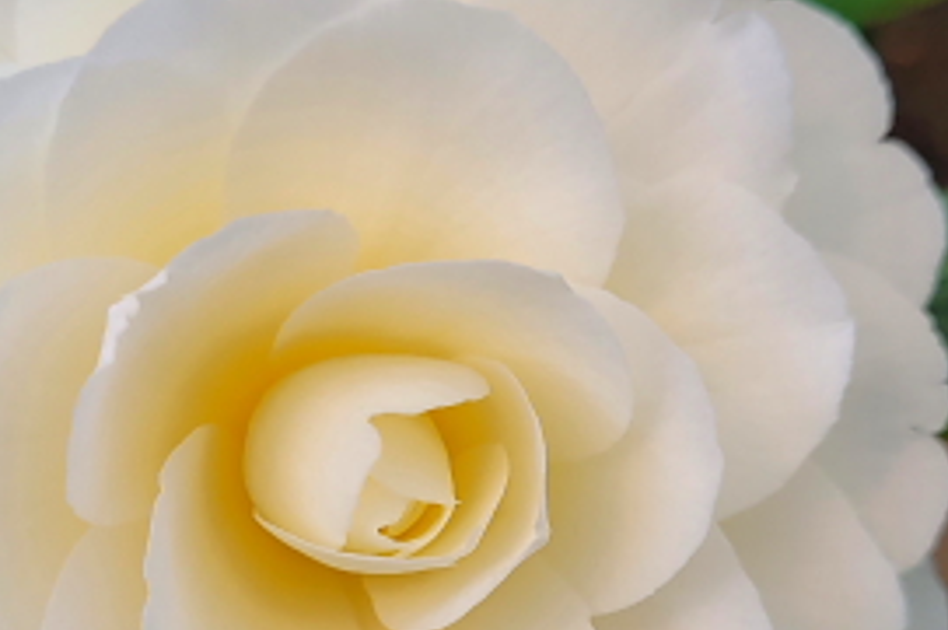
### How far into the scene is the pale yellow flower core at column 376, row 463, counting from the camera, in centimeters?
15.3

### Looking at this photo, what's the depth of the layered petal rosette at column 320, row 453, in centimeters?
15.2

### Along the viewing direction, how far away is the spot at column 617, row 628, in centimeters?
15.9

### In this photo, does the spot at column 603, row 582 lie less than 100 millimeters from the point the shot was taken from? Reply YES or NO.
NO

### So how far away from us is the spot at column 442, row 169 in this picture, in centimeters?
15.2

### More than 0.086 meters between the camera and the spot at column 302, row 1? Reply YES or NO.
YES

